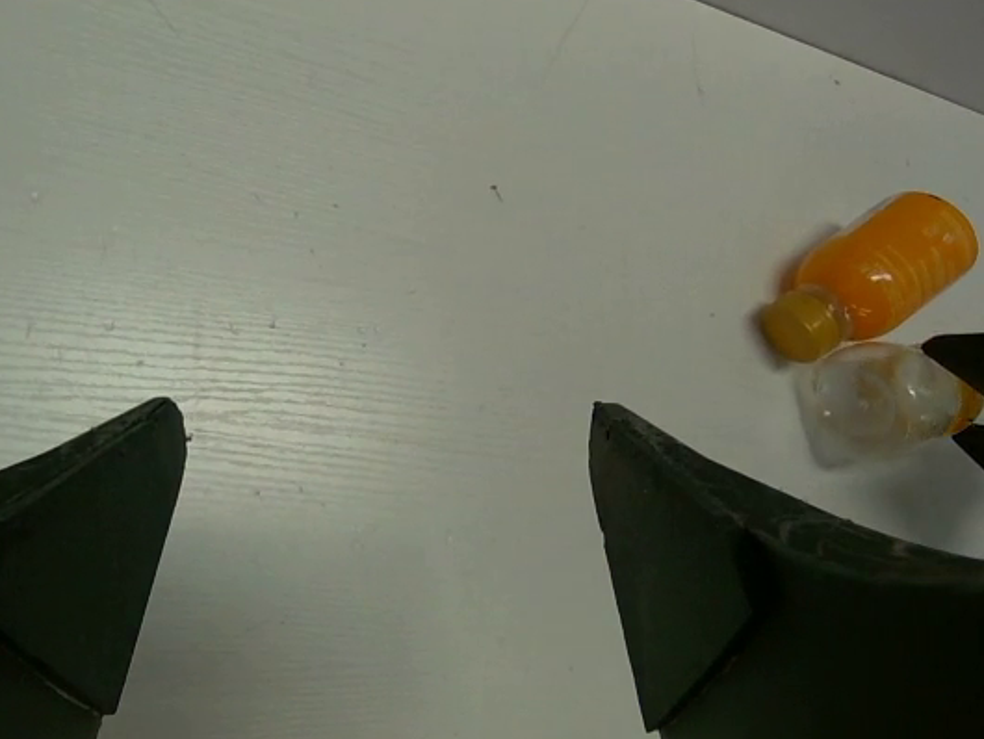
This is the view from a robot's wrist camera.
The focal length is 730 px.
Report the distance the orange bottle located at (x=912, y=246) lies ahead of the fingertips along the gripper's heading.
The orange bottle located at (x=912, y=246) is 21.8 cm ahead.

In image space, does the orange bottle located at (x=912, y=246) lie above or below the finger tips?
In the photo, the orange bottle located at (x=912, y=246) is above the finger tips.

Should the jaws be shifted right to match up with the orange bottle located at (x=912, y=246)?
Yes

